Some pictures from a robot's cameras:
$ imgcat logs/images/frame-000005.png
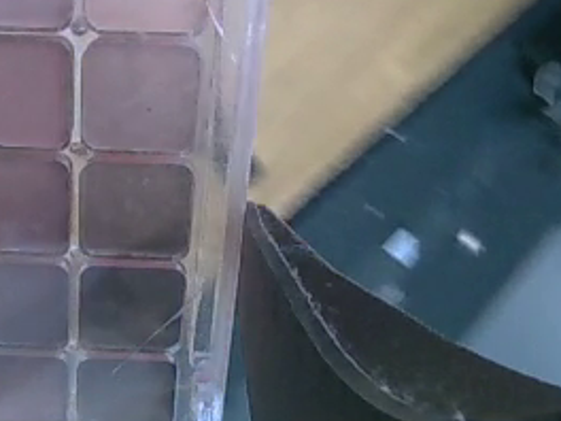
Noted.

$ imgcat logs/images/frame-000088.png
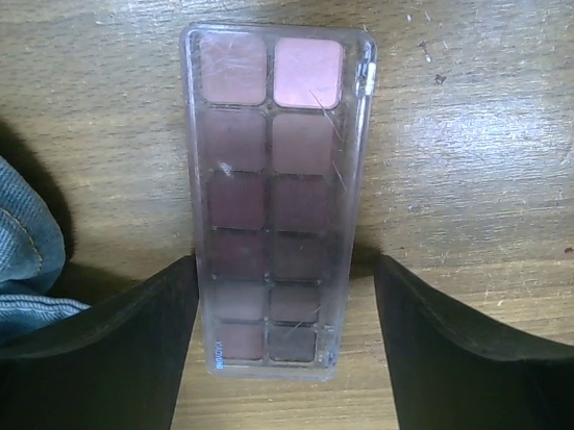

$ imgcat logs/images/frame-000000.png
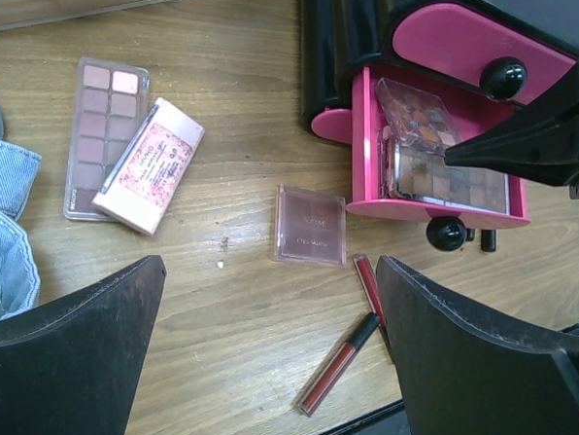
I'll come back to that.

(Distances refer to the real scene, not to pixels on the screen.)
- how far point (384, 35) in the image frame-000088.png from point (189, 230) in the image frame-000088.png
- 0.090 meters.
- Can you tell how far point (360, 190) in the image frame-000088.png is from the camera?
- 0.136 meters.
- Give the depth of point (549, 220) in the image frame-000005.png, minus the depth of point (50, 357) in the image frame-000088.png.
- 0.427 meters.
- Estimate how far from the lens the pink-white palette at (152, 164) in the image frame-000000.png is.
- 0.281 meters.
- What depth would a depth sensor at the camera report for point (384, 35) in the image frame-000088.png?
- 0.114 meters.
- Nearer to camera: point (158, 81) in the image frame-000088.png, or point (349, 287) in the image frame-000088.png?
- Point (158, 81) in the image frame-000088.png.
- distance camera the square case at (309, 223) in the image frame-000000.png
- 0.340 meters.
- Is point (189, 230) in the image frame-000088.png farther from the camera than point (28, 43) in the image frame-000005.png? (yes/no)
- Yes.
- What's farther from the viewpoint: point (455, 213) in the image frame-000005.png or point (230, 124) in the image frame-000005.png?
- Point (455, 213) in the image frame-000005.png.
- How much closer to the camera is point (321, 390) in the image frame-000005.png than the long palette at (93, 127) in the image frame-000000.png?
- 0.201 meters.
